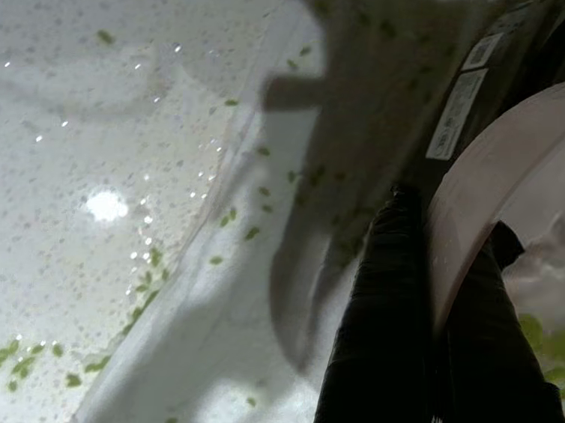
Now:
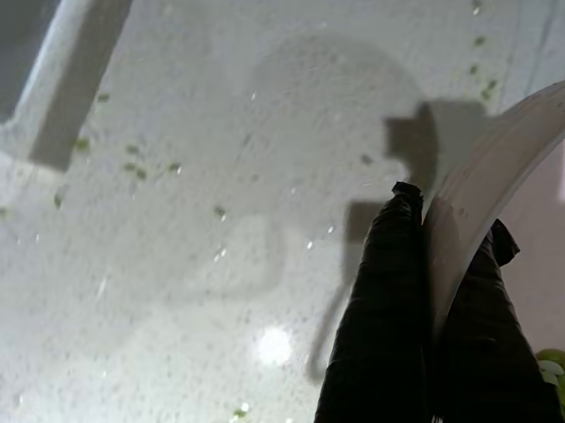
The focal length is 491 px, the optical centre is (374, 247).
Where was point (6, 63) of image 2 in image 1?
out of view
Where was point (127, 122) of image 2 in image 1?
out of view
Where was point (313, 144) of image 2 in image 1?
[27, 4]
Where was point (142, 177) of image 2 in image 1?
out of view
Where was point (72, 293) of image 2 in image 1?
out of view
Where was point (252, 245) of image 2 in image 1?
out of view
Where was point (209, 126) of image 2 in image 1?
out of view
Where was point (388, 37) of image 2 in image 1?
out of view
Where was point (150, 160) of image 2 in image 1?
out of view
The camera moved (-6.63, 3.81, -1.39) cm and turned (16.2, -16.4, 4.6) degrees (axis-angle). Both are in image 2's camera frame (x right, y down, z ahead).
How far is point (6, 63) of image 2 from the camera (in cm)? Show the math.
Match in image 1: out of view, so can't triangulate
Depth by eye ≈ 29.0 cm
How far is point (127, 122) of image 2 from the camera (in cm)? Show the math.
Match in image 1: out of view, so can't triangulate
Depth by eye ≈ 33.1 cm
